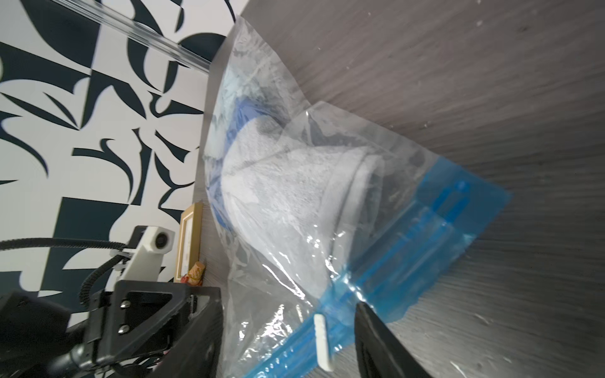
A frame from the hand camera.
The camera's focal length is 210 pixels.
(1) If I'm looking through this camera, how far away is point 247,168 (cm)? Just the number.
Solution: 19.9
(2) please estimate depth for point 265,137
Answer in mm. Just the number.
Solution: 212
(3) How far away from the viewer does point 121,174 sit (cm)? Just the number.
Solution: 60.3
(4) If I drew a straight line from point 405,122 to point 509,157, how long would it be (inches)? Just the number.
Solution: 2.4
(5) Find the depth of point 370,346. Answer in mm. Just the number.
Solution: 73
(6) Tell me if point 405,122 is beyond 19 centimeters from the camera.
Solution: No.
